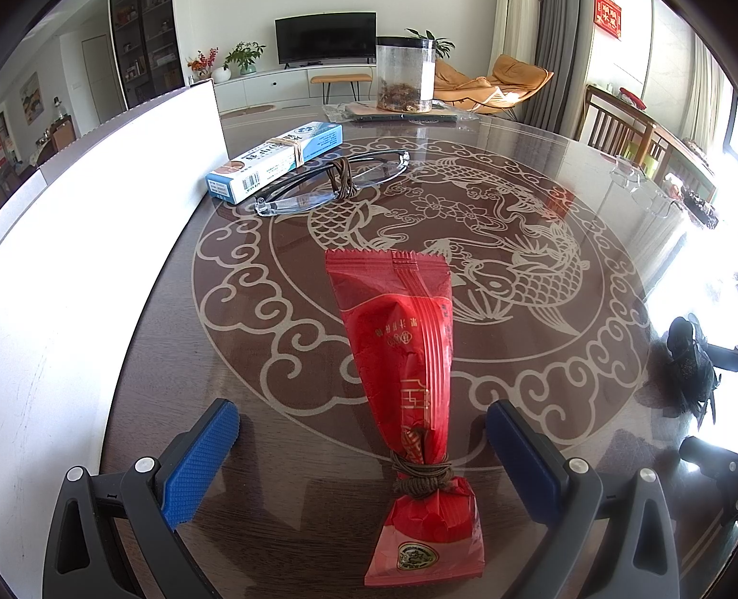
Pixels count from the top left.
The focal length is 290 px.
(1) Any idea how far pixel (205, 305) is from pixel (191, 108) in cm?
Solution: Around 18.4 cm.
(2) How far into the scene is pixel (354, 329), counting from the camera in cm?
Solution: Roughly 8.9 cm.
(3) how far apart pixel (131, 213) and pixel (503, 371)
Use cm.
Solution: I'd say 22.8 cm.
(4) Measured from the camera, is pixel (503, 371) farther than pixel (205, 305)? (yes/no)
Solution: no
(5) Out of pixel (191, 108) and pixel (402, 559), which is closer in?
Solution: The nearer one is pixel (402, 559).
